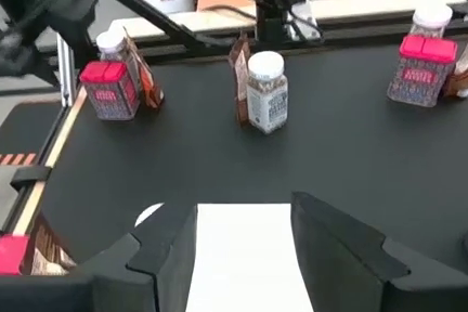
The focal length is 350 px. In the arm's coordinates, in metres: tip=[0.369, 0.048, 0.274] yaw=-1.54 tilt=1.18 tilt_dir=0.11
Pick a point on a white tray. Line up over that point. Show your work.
White tray: pixel (238, 270)
Where the gripper would land: below the picture
Error right in the picture: about -0.025 m
Error up in the picture: about 0.078 m
Picture right, in the arm's axes = (cos(yaw), sin(yaw)) = (cos(-1.54), sin(-1.54)) = (0.031, -1.000)
Picture up, in the arm's axes = (-sin(yaw), cos(yaw)) = (1.000, 0.031)
Move = error right * picture right + error up * picture up = -0.025 * (0.031, -1.000) + 0.078 * (1.000, 0.031) = (0.077, 0.027) m
Goal = tip + move = (0.369, 0.048) + (0.077, 0.027) = (0.446, 0.075) m
Length of the move = sqrt(0.077^2 + 0.027^2) = 0.082 m
Lined up before moving (within 0.02 m)? 0.082 >= 0.02, so no
